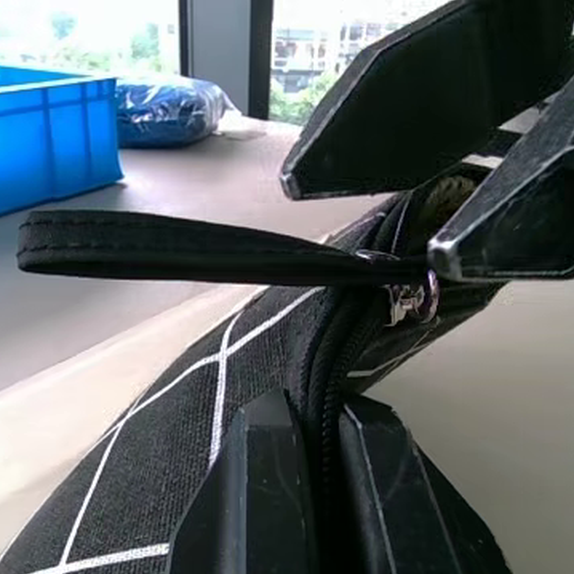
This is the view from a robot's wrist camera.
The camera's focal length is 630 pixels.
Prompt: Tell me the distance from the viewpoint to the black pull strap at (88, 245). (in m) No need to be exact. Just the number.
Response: 0.08

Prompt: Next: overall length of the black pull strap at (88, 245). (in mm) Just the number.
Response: 58

